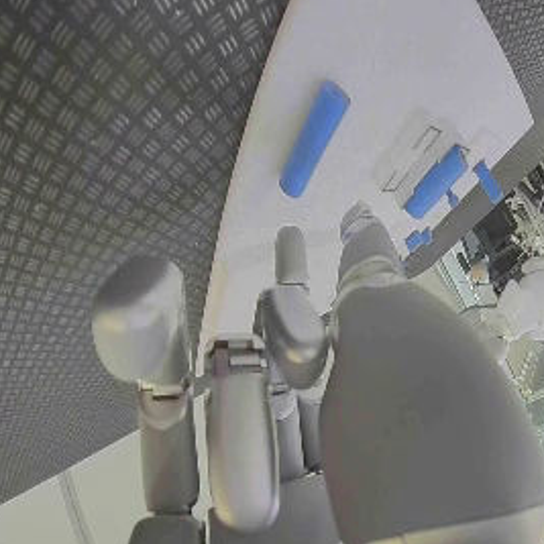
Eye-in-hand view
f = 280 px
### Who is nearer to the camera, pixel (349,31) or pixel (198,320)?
pixel (349,31)

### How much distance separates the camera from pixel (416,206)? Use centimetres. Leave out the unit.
21.1

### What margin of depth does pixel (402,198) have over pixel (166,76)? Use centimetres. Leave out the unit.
12.2

